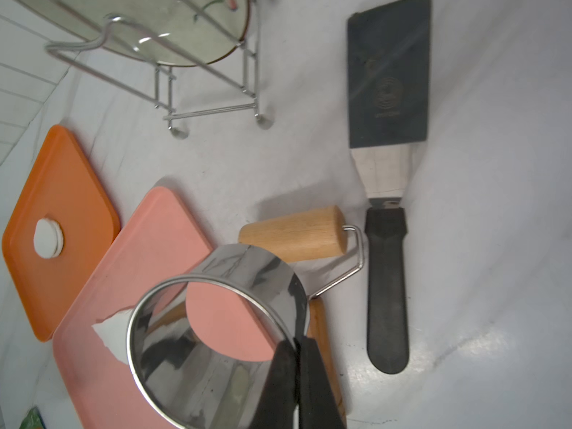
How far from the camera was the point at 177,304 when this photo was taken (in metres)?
0.121

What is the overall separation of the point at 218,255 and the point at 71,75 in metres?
0.480

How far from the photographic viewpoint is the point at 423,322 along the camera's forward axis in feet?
0.638

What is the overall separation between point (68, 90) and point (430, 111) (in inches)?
20.54

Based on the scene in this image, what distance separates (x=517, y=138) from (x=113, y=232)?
451 mm

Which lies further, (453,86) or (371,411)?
(371,411)

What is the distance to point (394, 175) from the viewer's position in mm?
196

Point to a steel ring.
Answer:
(244, 275)

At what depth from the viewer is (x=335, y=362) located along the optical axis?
22.7 cm

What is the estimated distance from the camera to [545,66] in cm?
15.7

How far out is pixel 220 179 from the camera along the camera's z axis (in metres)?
0.277

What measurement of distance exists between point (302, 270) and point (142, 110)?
0.286 m

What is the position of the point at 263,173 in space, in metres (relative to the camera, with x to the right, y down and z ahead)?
(-0.023, -0.039, 0.253)

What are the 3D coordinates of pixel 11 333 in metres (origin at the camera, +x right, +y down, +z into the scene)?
(-0.551, 0.223, 0.517)

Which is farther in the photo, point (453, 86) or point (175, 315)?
point (453, 86)

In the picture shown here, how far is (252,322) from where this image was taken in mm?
264

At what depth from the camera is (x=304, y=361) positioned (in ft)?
0.262

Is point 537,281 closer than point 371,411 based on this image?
Yes
